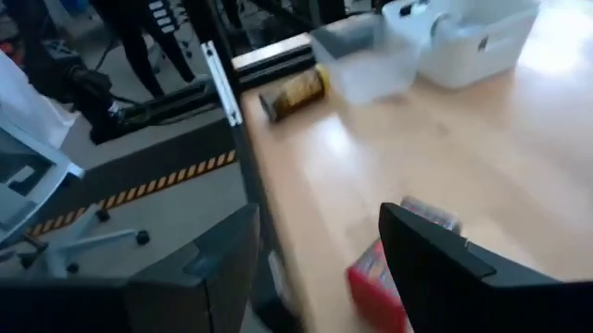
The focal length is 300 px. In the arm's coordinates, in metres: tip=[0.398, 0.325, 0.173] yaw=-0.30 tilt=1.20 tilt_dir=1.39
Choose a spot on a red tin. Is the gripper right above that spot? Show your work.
Red tin: pixel (375, 277)
Where the gripper would land: below the picture
Gap right in the picture ≈ 0.012 m
Gap up in the picture ≈ 0.027 m
Picture right, in the arm's axes = (cos(yaw), sin(yaw)) = (cos(-0.30), sin(-0.30)) = (0.955, -0.296)
Picture up, in the arm's axes = (-sin(yaw), cos(yaw)) = (0.296, 0.955)
Move = gap right × picture right + gap up × picture up = 0.012 × (0.955, -0.296) + 0.027 × (0.296, 0.955) = (0.019, 0.022) m
Goal = tip + move = (0.398, 0.325) + (0.019, 0.022) = (0.417, 0.347) m
Distance to move = √(0.019² + 0.022²) = 0.029 m
Lined up (within 0.02 m)? 0.029 ≥ 0.02, so no
